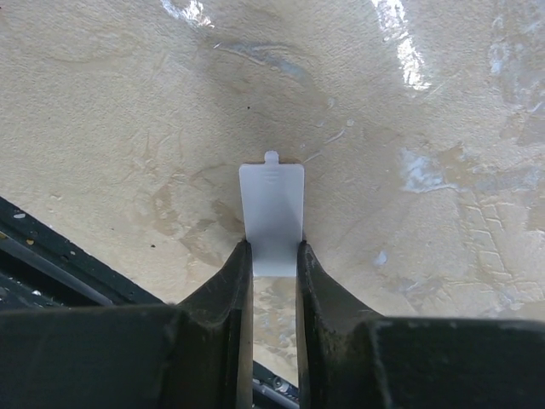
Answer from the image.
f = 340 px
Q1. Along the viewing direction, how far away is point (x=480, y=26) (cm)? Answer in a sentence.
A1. I'd estimate 9.4cm.

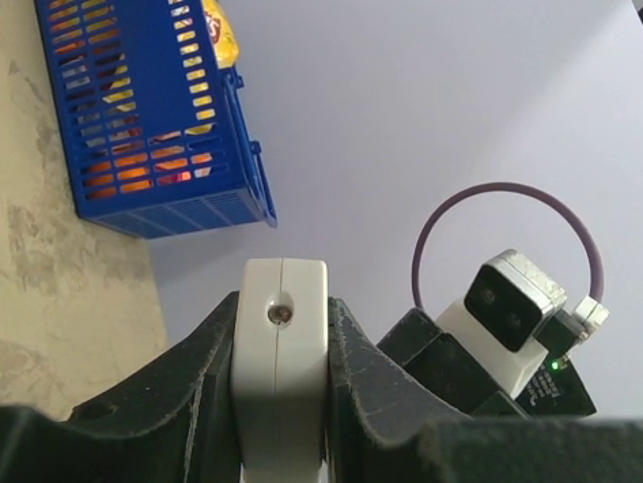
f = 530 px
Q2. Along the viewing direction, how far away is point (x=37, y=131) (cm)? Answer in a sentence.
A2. I'd estimate 54.2cm.

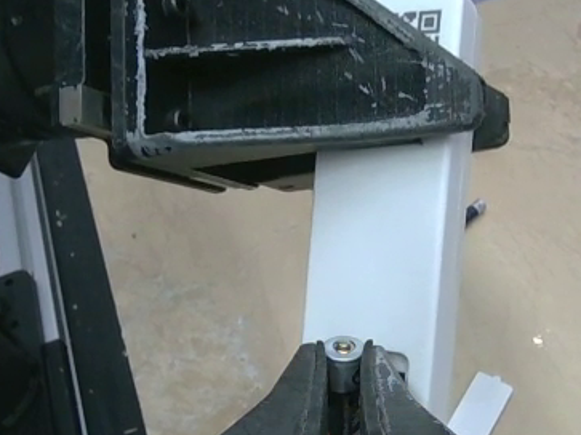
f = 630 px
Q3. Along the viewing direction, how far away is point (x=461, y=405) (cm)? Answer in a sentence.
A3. I'd estimate 36.1cm.

